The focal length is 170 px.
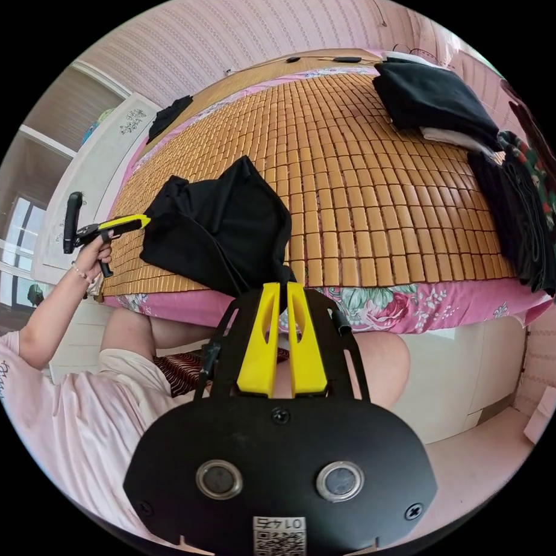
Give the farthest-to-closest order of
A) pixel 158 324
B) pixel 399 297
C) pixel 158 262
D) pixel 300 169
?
pixel 158 324 → pixel 158 262 → pixel 300 169 → pixel 399 297

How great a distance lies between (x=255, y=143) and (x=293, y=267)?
0.309m

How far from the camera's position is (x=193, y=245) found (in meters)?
0.276

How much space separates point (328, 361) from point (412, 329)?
0.627 feet

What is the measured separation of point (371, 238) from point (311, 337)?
0.566 ft

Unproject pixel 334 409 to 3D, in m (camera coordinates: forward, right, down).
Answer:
(0.043, 0.018, 0.042)

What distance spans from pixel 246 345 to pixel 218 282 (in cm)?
19.0

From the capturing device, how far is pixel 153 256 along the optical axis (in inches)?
12.95

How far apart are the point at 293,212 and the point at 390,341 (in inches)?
8.58

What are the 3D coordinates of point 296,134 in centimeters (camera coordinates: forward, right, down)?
(27.2, 3.7, -29.3)

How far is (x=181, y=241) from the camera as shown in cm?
29.1

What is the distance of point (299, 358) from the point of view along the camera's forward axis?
0.066 meters

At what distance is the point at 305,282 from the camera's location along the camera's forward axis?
0.209 m

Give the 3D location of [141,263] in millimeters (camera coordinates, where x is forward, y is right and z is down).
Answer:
(373, -374, -42)

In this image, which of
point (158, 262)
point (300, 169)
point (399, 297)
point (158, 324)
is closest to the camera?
point (399, 297)

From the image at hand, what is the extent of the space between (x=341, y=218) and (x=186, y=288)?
0.920ft

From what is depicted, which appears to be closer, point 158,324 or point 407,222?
point 407,222

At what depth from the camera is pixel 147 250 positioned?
0.345 m

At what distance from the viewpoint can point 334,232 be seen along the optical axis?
0.206 meters

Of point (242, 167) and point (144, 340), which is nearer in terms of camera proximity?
point (242, 167)

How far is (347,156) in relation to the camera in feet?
0.721

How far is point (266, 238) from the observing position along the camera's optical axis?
23.6 centimetres

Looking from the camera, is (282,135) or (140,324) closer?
(282,135)
